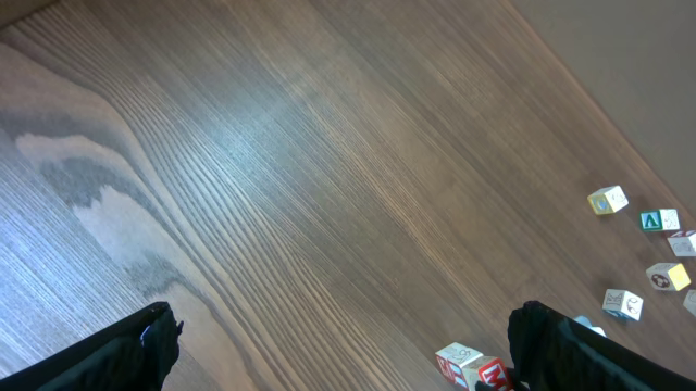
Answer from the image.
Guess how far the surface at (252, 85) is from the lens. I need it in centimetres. 43.6 centimetres from the camera.
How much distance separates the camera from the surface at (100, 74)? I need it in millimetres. Roughly 400 millimetres.
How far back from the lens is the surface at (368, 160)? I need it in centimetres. It's roughly 45.1 centimetres from the lens.
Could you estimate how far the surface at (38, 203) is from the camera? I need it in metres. 0.364 metres.
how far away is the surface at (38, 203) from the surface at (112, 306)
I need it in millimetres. approx 133 millimetres
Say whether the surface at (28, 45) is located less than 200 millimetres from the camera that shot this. Nope
